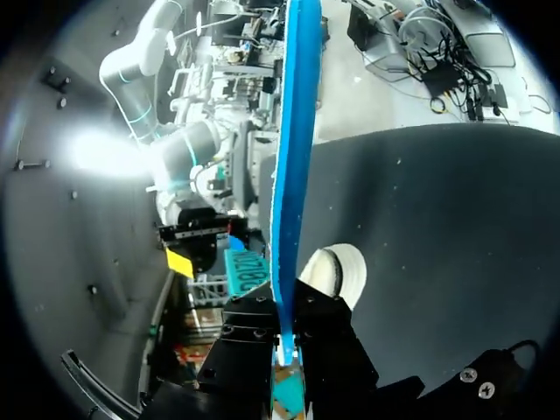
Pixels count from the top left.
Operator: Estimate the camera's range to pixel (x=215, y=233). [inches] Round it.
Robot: 10 inches
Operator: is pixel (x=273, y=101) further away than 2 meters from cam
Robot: yep
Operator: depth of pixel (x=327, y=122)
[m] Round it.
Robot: 1.49 meters
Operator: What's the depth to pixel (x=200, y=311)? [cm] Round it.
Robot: 351 centimeters
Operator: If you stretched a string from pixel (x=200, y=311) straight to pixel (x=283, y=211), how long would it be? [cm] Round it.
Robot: 454 centimeters
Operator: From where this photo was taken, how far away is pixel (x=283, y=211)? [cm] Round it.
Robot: 6 centimeters
